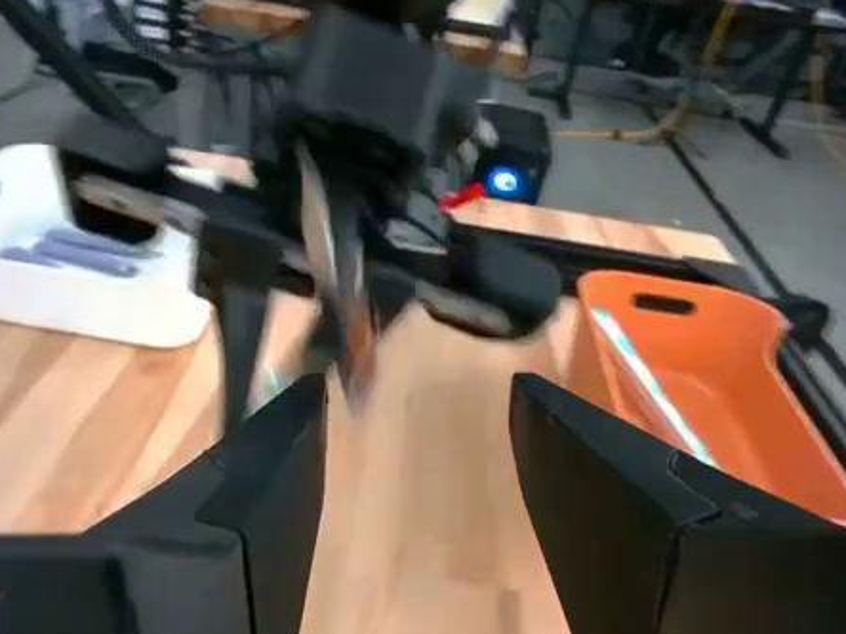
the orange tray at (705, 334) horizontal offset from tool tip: Right 23.3 centimeters.
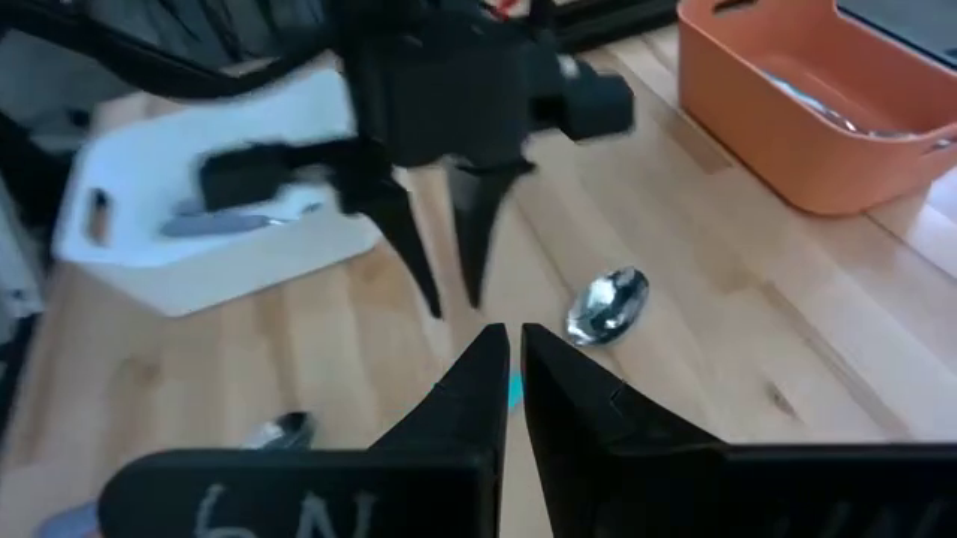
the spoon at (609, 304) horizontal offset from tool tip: Right 7.1 centimeters.
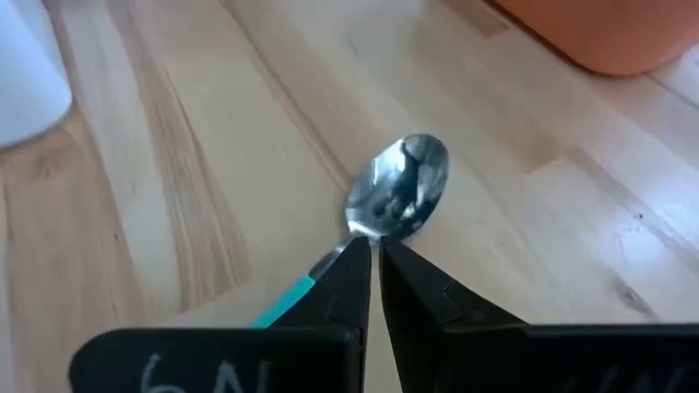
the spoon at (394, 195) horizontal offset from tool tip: Right 1.0 centimeters.
